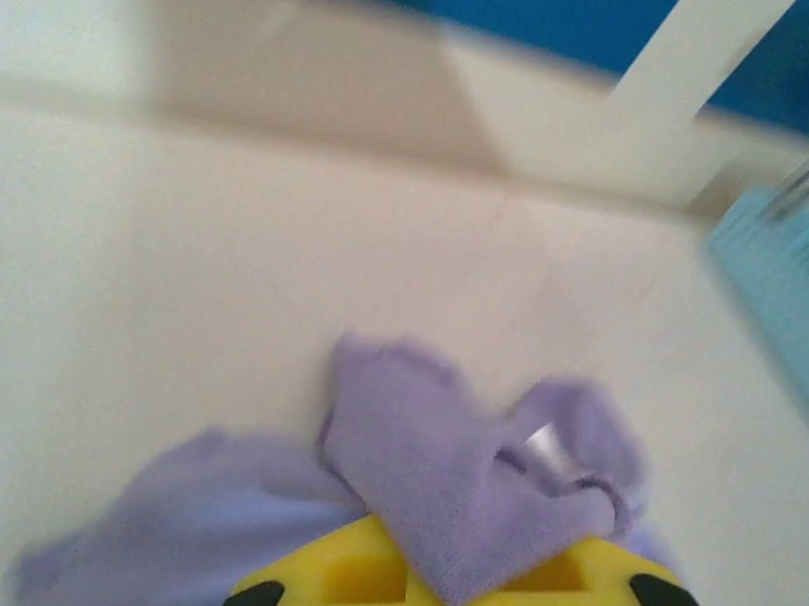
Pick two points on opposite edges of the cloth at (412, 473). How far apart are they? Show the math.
Physical span ≈ 35.2 cm
Edge pixels: (100, 518), (631, 442)
Span in pixels = √((631 - 100)² + (518 - 442)²) = 536 px
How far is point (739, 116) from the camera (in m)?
0.626
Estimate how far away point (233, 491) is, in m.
0.276
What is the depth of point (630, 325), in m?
0.534
